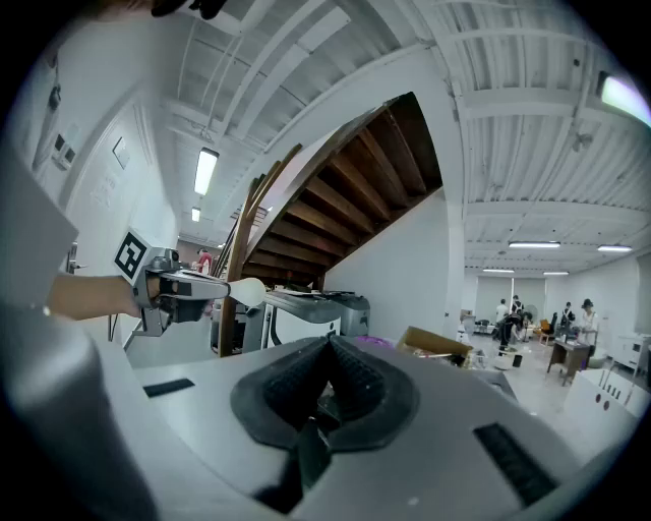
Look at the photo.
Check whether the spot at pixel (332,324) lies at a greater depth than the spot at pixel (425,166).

No.

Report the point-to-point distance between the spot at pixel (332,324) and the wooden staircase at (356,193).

Roughly 1.19 m.

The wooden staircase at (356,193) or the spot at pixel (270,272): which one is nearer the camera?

The wooden staircase at (356,193).

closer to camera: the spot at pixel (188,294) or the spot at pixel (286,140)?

The spot at pixel (188,294).

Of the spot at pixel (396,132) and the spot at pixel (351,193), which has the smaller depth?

The spot at pixel (396,132).

